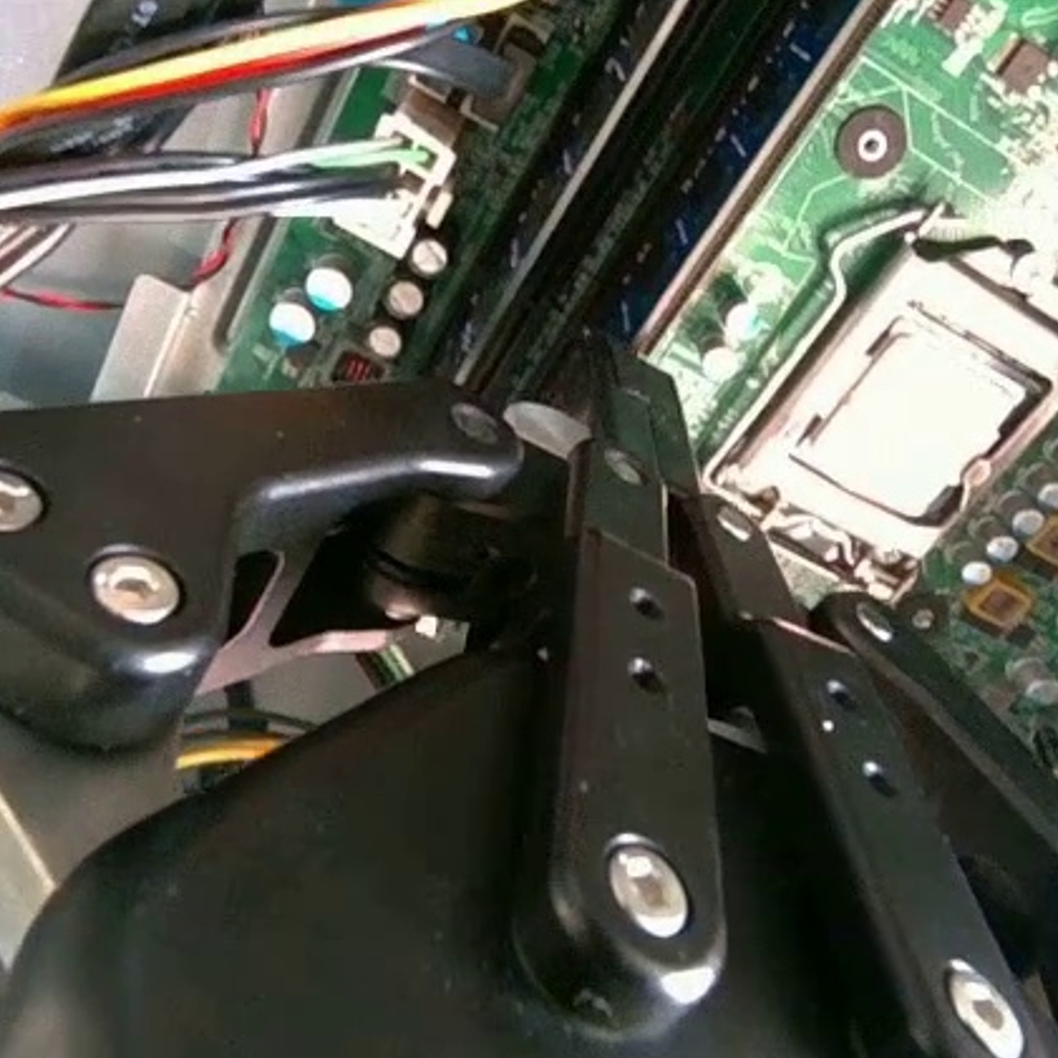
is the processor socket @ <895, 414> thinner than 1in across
Nope.
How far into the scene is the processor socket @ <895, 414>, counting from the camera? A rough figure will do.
7in.
